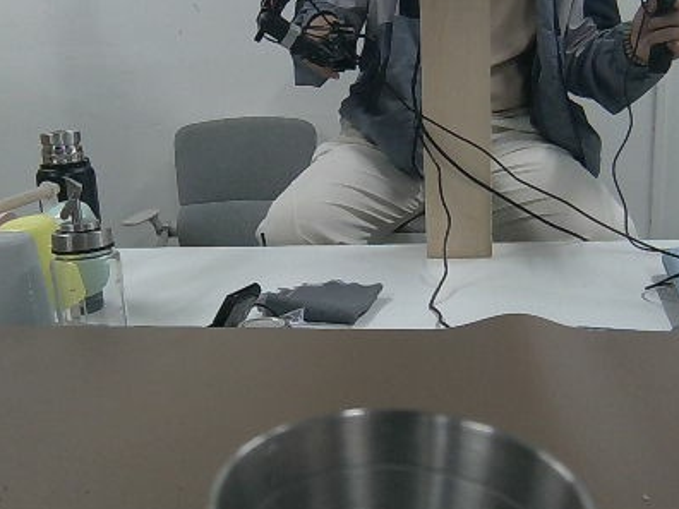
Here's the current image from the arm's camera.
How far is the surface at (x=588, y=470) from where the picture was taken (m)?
0.370
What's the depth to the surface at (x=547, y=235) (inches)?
52.1
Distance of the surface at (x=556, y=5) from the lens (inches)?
56.3
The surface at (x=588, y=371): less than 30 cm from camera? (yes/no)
no
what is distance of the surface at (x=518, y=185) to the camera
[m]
1.410
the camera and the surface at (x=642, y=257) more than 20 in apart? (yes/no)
yes
